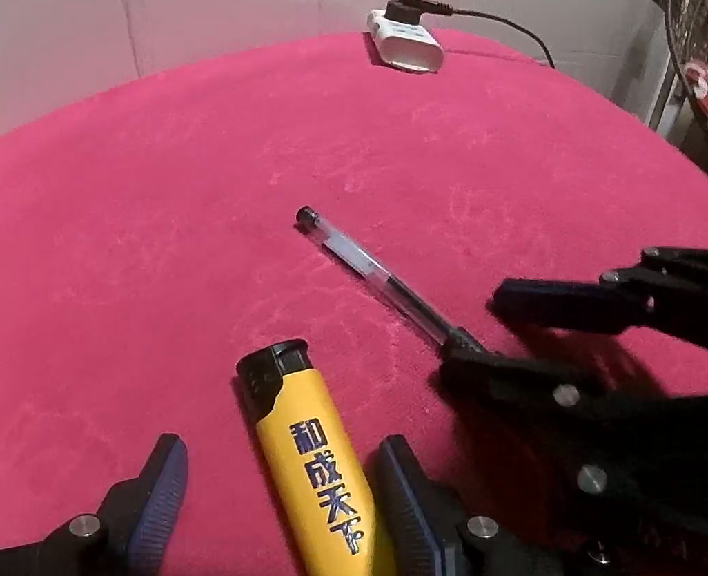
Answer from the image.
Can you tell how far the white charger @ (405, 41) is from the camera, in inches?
12.6 inches.
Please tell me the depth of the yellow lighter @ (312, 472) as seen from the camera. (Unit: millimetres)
Somewhere near 97 millimetres.
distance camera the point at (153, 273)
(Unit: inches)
It's 6.1 inches away.
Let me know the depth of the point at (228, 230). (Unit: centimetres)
Close to 17.6 centimetres.
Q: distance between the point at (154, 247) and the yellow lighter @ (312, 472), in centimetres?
Close to 11.8 centimetres.
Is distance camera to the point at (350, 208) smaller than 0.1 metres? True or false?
false
